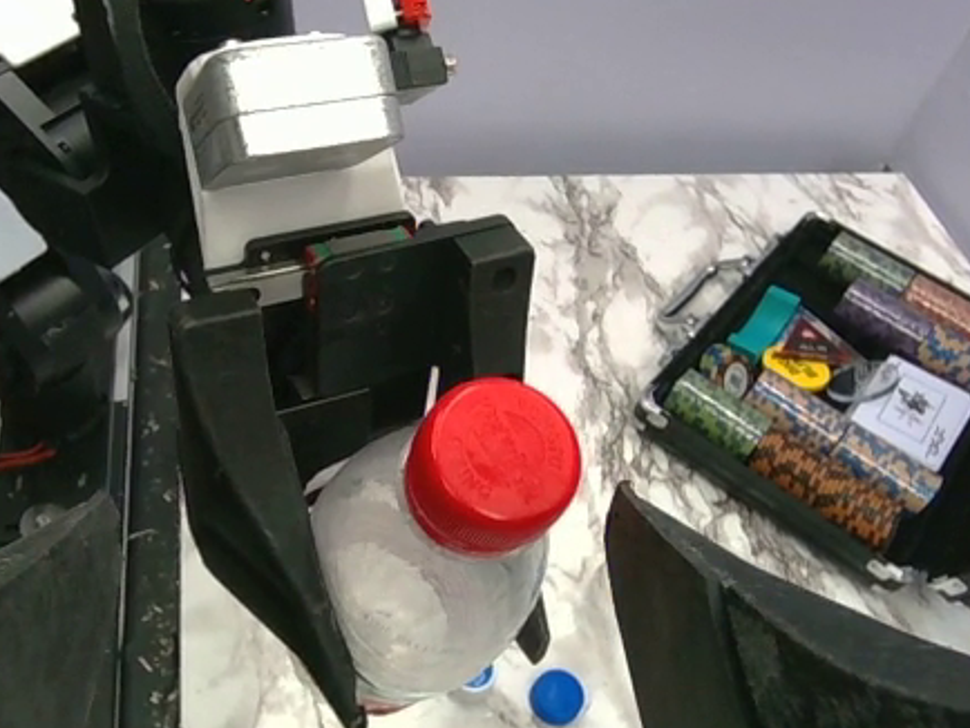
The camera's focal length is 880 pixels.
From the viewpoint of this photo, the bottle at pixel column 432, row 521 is 16.5 cm away.
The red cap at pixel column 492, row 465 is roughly 3.4 cm across.
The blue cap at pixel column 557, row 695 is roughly 3.2 cm across.
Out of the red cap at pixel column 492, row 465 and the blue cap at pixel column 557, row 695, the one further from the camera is the blue cap.
